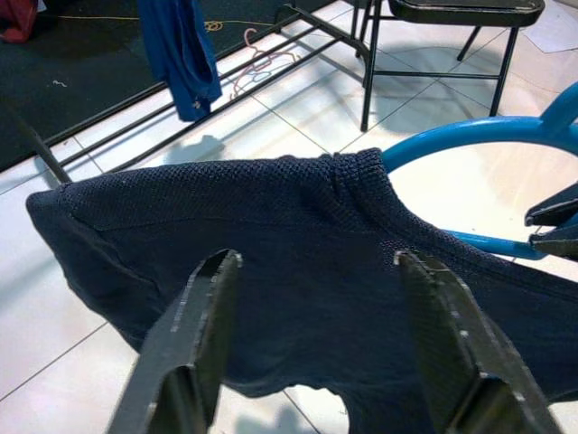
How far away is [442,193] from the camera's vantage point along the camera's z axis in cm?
101.4

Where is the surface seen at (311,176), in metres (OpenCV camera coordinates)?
(0.006, -0.012, 0.119)

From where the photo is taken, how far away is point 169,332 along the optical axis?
72mm

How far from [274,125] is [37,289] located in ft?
2.47

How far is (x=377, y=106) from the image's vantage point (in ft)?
3.87

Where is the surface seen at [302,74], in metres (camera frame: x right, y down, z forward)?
(0.035, -0.480, 1.250)

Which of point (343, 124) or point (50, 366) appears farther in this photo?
point (343, 124)

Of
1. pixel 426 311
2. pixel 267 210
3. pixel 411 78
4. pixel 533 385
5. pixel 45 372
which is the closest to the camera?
pixel 533 385

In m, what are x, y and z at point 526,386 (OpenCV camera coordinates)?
(0.041, 0.031, 0.064)

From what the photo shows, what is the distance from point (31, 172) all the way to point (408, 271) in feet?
3.93

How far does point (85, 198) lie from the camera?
147 mm

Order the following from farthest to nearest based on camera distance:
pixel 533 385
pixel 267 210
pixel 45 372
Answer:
1. pixel 45 372
2. pixel 267 210
3. pixel 533 385

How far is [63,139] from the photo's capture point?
1063 mm

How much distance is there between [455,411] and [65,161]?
105.9cm

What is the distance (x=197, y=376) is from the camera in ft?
0.22

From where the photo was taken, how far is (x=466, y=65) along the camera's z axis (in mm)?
1334

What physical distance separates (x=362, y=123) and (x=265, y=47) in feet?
1.67

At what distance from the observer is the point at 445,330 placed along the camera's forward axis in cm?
7.7

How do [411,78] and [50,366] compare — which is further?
[411,78]

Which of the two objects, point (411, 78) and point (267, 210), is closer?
point (267, 210)

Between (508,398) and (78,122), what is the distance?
1.28 m

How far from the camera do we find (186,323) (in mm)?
73

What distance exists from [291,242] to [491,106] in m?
1.20
